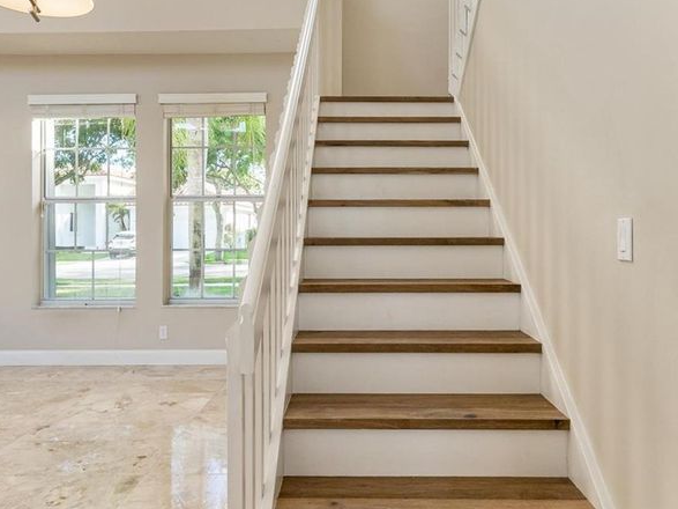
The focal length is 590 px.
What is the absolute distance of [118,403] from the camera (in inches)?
167

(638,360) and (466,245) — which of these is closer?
(638,360)

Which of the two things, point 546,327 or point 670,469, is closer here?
point 670,469

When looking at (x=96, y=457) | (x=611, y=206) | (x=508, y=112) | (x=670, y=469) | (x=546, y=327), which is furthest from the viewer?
(x=96, y=457)

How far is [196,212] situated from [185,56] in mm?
1413

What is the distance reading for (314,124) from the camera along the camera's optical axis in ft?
12.2

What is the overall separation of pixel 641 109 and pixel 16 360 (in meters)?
5.62

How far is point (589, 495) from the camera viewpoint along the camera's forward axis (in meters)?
1.77

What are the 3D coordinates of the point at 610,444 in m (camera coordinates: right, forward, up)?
(0.80, 1.69, -0.56)

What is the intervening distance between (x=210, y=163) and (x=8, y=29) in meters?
1.87

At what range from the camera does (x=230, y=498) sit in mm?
1372

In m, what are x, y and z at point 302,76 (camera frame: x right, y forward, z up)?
(-0.17, 2.83, 0.85)

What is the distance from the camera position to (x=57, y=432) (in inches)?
144

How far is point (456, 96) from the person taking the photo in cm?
412

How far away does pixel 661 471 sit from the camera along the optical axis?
1.41 metres

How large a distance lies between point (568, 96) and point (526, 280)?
31.6 inches

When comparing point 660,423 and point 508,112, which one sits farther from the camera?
point 508,112

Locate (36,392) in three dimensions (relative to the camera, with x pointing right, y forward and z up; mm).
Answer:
(-2313, 4590, -1062)

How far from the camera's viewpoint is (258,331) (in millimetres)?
1520

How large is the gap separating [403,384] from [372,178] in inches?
53.4

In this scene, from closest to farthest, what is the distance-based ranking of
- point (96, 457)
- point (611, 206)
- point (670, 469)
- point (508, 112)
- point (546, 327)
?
1. point (670, 469)
2. point (611, 206)
3. point (546, 327)
4. point (508, 112)
5. point (96, 457)

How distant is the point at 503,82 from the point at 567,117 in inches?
36.0

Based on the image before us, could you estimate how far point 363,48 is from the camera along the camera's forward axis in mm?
5625
